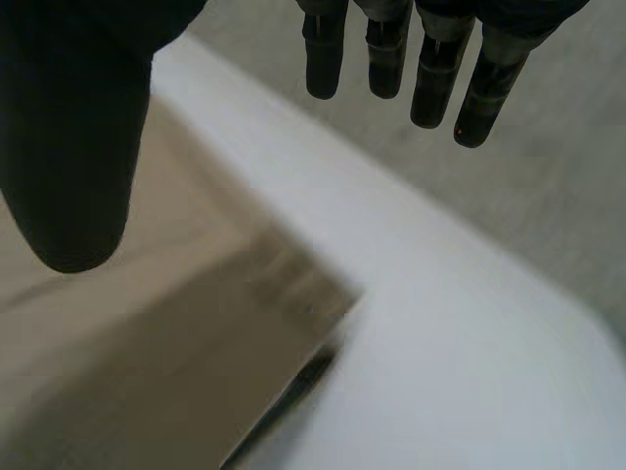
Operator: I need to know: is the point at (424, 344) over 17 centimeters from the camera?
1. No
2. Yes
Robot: 2.
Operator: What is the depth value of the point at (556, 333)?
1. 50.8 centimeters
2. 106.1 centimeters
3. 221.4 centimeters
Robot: 1.
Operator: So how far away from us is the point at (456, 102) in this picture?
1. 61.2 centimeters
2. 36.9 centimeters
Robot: 1.
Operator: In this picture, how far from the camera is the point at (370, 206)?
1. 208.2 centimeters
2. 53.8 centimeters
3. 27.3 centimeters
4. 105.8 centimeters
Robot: 2.
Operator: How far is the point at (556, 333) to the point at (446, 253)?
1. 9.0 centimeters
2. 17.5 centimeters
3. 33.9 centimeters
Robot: 2.
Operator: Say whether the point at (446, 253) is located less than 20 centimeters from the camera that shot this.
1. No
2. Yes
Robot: 1.
